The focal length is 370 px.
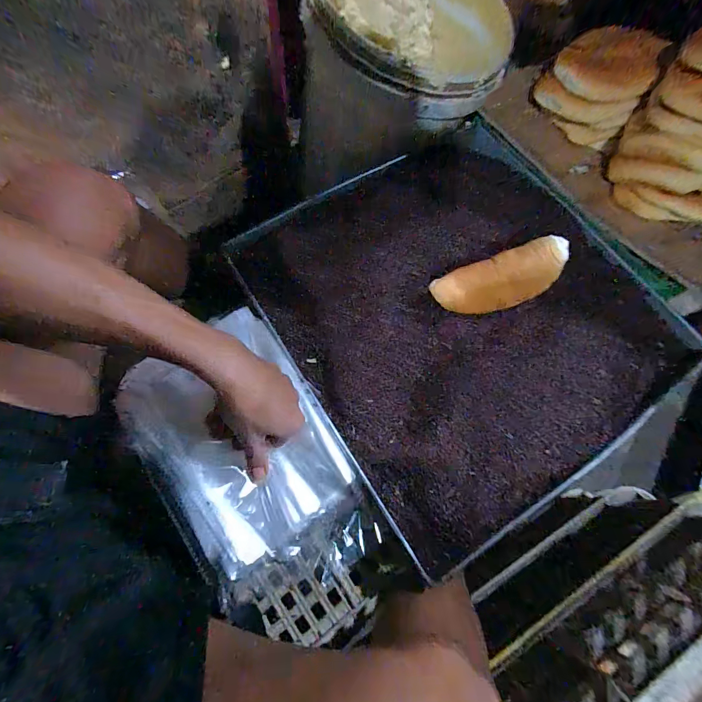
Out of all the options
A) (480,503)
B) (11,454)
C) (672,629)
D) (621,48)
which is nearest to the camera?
(672,629)

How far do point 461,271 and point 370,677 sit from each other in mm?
352

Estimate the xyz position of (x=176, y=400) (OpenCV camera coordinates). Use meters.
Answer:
(-0.173, 0.049, 0.368)

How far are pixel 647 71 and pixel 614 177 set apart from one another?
0.417ft

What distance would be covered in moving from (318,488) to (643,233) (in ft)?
1.78

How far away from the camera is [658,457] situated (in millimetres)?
676

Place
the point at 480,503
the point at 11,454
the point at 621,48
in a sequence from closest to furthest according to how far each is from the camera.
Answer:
the point at 11,454 < the point at 480,503 < the point at 621,48

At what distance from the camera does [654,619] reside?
0.959 feet

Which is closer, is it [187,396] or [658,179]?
[187,396]

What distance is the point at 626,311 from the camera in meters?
0.47

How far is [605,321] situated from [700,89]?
10.51 inches

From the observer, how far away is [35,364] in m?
0.32

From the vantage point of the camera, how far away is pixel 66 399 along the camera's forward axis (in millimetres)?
336

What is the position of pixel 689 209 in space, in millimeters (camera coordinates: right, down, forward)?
(442, -185, 465)

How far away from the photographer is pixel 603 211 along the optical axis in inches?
19.69

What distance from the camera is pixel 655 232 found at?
1.594 feet

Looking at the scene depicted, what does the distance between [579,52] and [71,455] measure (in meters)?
0.76

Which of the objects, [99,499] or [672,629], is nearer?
[672,629]

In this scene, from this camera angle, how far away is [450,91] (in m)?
0.49

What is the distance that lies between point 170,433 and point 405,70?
513 millimetres

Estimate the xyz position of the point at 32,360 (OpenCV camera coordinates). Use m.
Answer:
(-0.271, 0.008, 0.316)

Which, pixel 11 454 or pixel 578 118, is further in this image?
pixel 578 118

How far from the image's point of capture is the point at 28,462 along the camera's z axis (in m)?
0.33
